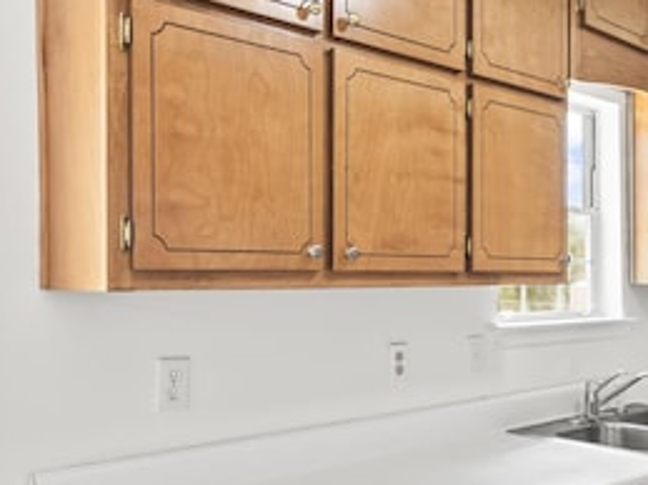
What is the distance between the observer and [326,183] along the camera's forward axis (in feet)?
5.95

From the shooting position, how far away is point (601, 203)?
3.28 meters

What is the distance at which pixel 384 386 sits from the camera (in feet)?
7.56

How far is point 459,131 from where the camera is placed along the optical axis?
6.83ft

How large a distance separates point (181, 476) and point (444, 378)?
3.01 feet

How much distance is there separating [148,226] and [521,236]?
1.10 meters

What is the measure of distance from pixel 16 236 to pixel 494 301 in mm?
1495

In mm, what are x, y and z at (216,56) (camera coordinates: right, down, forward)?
(-202, -355, 1653)

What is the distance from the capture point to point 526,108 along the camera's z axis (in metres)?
2.28

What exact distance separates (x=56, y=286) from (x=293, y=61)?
0.66 m

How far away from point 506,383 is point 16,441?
155 centimetres

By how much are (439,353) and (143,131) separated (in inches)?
49.2

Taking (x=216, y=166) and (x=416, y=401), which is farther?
(x=416, y=401)

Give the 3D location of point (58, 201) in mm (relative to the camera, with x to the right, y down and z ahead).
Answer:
(-513, -77, 1687)

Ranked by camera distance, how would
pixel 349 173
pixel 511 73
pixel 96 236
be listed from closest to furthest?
pixel 96 236
pixel 349 173
pixel 511 73

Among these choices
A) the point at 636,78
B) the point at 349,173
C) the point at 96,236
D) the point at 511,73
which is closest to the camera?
the point at 96,236

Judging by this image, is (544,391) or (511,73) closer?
(511,73)

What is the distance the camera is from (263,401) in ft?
6.70

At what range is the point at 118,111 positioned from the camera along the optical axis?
4.99 ft

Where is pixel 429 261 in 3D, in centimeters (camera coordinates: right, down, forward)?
(26, 5, 200)

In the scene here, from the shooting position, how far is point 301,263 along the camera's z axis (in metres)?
1.76

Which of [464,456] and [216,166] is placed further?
[464,456]

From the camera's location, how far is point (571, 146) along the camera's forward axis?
321 centimetres
